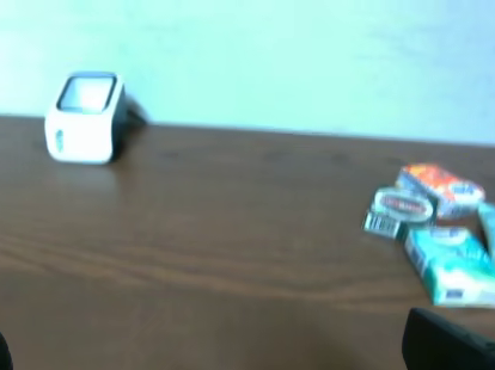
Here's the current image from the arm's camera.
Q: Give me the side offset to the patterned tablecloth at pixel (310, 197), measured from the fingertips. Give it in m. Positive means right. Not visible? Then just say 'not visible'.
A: not visible
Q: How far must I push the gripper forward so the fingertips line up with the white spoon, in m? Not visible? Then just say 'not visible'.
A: not visible
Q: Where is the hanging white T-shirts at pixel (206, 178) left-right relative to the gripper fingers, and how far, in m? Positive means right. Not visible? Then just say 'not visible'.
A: not visible
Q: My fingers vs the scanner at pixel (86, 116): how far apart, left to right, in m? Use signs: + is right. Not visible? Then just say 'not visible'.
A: -0.136
